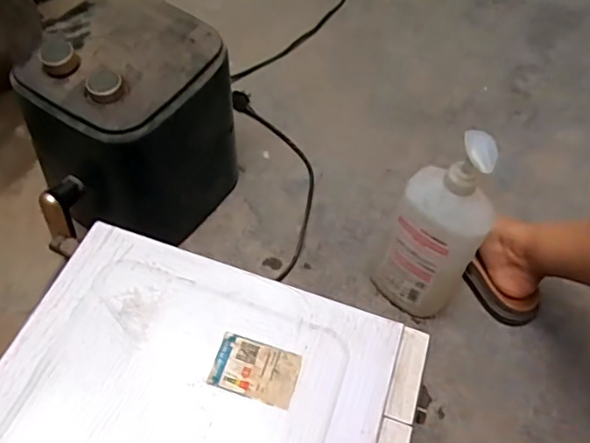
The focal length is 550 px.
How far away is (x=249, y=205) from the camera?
857 mm

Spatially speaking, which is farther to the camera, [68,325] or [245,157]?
[245,157]

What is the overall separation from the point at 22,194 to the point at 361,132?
560 millimetres

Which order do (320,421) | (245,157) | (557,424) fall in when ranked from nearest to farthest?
1. (320,421)
2. (557,424)
3. (245,157)

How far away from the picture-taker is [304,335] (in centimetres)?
45.0

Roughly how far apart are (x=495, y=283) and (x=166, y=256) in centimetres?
48.3

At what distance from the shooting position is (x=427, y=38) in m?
1.127

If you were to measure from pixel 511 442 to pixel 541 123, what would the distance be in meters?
0.600

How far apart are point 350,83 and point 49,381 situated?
784 millimetres

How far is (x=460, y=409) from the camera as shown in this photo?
27.51 inches

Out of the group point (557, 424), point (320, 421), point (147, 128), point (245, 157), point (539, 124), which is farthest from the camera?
point (539, 124)

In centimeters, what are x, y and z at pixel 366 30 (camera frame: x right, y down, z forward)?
(14.4, -38.5, 111.0)

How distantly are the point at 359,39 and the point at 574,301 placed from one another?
627 millimetres

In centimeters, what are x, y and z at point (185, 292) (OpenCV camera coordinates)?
(-9.3, 6.0, 46.5)

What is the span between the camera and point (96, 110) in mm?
619

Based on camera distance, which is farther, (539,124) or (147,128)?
(539,124)

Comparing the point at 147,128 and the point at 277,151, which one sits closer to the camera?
the point at 147,128

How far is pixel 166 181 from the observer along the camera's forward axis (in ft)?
2.515

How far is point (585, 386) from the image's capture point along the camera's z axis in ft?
2.390

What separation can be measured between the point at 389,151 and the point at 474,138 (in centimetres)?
38.4

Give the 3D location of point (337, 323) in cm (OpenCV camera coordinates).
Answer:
(3.5, 8.5, 45.9)

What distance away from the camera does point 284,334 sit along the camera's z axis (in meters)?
0.449

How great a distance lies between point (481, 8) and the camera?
1233mm
